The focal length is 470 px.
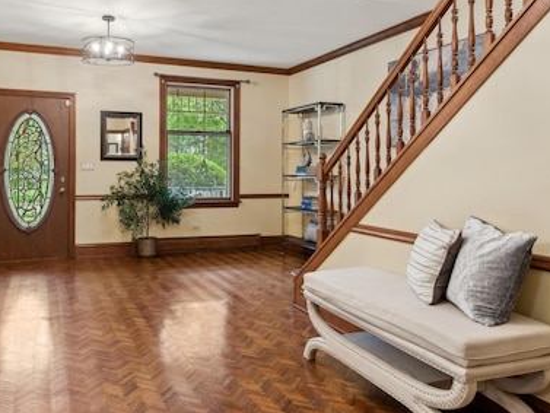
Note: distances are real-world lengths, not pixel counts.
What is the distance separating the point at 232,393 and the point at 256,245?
448 centimetres

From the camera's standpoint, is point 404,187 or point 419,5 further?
point 419,5

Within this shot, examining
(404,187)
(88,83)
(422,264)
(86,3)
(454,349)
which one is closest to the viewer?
(454,349)

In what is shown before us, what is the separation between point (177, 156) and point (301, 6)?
294 cm

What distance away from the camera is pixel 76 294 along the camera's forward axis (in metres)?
4.26

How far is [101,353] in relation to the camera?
296cm

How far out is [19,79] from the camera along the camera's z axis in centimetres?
536

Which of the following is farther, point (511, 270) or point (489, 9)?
point (489, 9)

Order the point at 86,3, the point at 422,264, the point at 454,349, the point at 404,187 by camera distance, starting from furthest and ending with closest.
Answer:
the point at 86,3 > the point at 404,187 > the point at 422,264 > the point at 454,349

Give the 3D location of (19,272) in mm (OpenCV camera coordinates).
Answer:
(-2872, 741, 5025)

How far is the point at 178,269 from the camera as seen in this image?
18.0ft

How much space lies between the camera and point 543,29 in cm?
233

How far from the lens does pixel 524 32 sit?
2.41 meters

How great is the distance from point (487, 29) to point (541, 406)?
188cm

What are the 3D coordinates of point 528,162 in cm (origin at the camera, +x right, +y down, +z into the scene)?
(120, -22, 240)

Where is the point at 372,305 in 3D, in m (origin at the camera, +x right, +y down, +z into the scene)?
(0.47, 0.49, 2.46)

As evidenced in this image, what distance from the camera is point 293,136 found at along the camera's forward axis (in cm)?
704

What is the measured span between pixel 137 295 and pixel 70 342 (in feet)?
3.89

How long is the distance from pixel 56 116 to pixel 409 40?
4.26 meters

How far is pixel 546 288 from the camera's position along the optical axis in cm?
234

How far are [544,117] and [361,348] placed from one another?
57.1 inches

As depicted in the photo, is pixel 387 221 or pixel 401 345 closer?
pixel 401 345

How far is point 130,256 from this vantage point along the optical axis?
20.0 ft
